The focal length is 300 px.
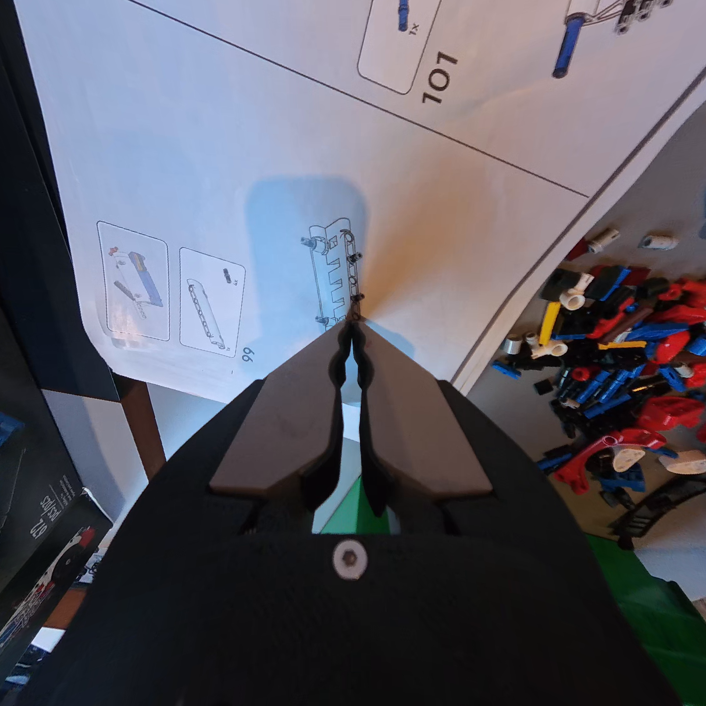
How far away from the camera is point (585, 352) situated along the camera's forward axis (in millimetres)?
151

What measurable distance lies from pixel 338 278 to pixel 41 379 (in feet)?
0.690

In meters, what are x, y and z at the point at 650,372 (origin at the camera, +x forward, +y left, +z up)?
(0.158, -0.159, -0.011)

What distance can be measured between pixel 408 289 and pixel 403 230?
26 mm

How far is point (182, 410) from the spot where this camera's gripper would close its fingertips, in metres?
0.138

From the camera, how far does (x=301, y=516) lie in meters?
0.072

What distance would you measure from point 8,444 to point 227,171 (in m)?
0.222

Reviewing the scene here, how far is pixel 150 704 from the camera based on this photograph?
1.44 inches

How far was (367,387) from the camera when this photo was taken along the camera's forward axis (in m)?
0.099

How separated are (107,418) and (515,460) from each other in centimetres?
25.9

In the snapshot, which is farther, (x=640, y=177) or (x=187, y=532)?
(x=640, y=177)

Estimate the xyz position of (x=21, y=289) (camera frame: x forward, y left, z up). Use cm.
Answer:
(15.5, 17.4, 3.3)

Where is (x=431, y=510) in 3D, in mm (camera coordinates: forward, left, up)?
(60, -16, -32)

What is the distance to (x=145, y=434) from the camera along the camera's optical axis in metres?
0.222

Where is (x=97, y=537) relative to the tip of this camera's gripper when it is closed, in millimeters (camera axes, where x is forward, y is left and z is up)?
(137, 249, -195)

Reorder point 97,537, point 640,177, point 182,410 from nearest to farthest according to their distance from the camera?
1. point 640,177
2. point 182,410
3. point 97,537

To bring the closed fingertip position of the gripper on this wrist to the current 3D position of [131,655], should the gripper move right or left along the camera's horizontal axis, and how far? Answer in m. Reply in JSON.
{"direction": "left", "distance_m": 0.030}

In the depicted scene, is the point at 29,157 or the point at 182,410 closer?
the point at 29,157

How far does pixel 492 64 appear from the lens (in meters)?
0.091

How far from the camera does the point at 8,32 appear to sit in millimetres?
96

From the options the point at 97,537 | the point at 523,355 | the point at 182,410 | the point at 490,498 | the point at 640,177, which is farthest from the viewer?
the point at 97,537

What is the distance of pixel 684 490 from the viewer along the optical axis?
214 millimetres

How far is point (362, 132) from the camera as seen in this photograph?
4.07 inches

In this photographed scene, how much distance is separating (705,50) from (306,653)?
17.1cm

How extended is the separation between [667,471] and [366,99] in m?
0.295

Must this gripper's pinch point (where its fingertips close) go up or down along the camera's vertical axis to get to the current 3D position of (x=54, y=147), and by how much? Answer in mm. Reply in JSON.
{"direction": "up", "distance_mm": 63}
